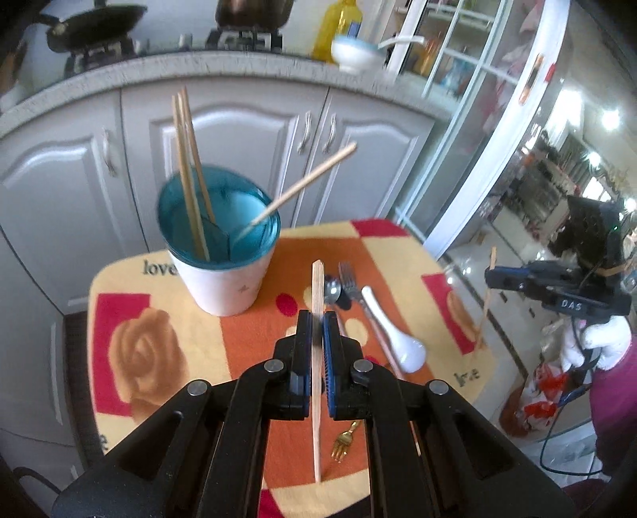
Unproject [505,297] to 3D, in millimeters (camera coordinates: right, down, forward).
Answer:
(1431, 277, 1431)

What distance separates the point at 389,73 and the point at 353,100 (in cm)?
52.9

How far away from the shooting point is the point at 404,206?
0.954 meters

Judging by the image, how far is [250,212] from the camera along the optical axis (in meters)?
0.275

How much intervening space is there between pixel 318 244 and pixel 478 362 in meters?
0.356

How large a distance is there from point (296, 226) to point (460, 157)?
742 mm

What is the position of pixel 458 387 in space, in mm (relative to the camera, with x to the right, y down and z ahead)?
(219, 194, 294)

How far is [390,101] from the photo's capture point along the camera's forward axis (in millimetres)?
558

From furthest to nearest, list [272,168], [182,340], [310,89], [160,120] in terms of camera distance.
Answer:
[272,168]
[310,89]
[160,120]
[182,340]

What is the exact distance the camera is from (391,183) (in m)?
0.846

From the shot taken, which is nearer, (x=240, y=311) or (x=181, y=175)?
(x=181, y=175)

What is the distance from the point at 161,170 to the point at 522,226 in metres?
3.249

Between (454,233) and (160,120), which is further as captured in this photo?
(454,233)

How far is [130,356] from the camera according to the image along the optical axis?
215mm

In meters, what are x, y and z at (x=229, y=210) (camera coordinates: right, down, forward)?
(-0.103, -0.059, 0.275)

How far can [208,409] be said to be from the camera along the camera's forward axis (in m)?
0.061

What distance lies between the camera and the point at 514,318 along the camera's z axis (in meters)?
1.318

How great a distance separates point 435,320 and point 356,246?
0.194 metres

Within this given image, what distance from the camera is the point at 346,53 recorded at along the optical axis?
444mm

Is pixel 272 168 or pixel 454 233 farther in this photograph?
pixel 454 233

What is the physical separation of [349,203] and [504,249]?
6.329ft

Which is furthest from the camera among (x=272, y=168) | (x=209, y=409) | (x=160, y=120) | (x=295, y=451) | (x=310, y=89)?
(x=272, y=168)

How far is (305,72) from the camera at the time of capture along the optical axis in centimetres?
39.4
